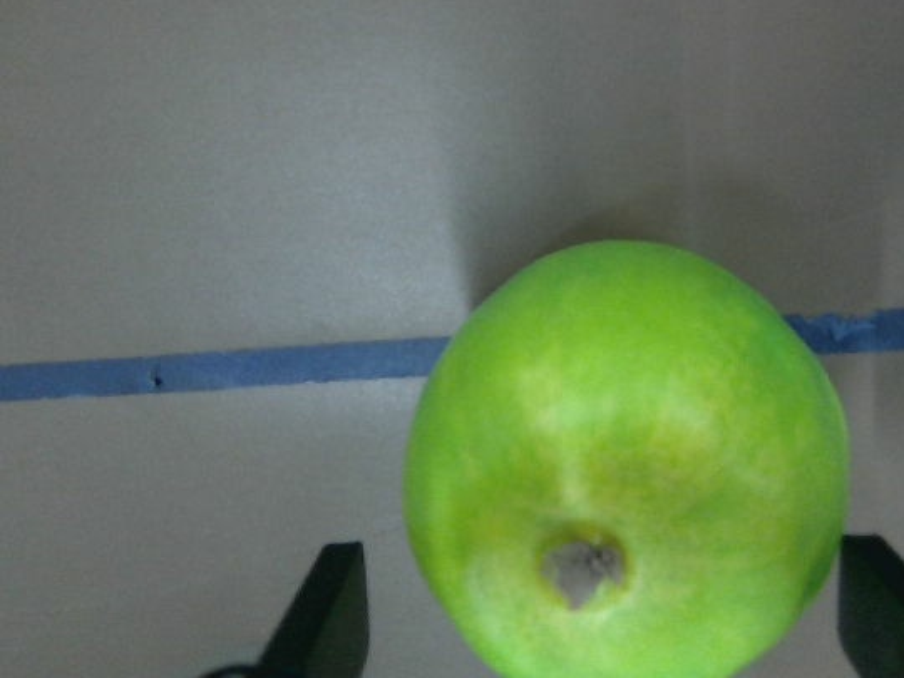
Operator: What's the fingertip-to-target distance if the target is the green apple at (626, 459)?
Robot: around 5.1 centimeters
